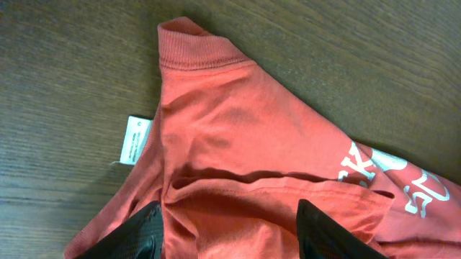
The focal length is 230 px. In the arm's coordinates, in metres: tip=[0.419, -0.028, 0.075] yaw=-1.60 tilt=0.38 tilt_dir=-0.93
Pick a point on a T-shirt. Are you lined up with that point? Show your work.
T-shirt: at (245, 154)
Where the gripper would land: (198, 157)
Gap right in the image ≈ 0.035 m
Gap up in the image ≈ -0.001 m
Image right, in the arm's axes = (cos(yaw), sin(yaw)) = (cos(-1.60), sin(-1.60)) = (-0.029, -1.000)
Image up, in the arm's axes = (-sin(yaw), cos(yaw)) = (1.000, -0.029)
Move = gap right × image right + gap up × image up = 0.035 × (-0.029, -1.000) + (-0.001) × (1.000, -0.029) = (-0.002, -0.035) m
Target = tip + move = (0.419, -0.028) + (-0.002, -0.035) = (0.417, -0.063) m
Distance to move = √((-0.002)² + (-0.035)²) = 0.035 m
Lined up (within 0.02 m)? 0.035 ≥ 0.02, so no
